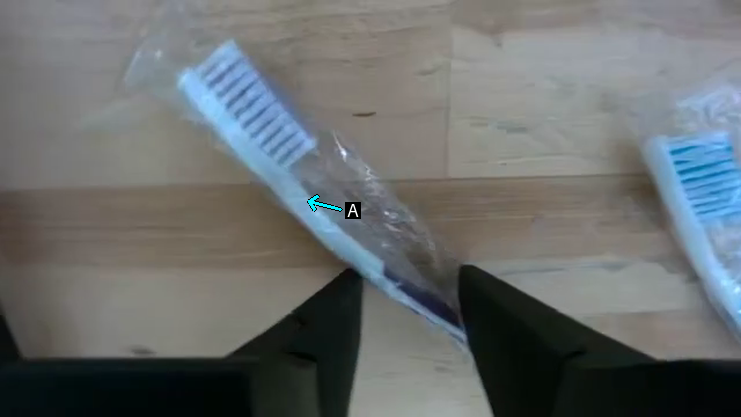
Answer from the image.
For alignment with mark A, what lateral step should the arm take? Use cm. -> 2.6 cm left
